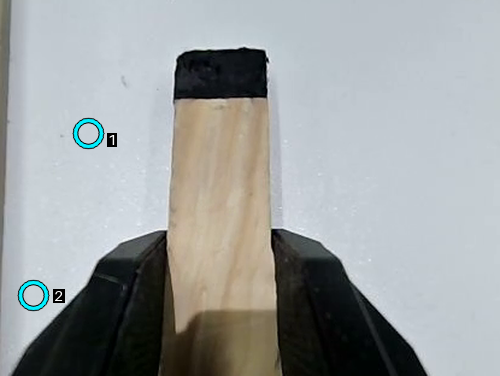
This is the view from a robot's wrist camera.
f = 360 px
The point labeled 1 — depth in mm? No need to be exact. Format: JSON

{"answer_mm": 118}

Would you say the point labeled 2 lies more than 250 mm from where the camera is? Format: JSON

{"answer": false}

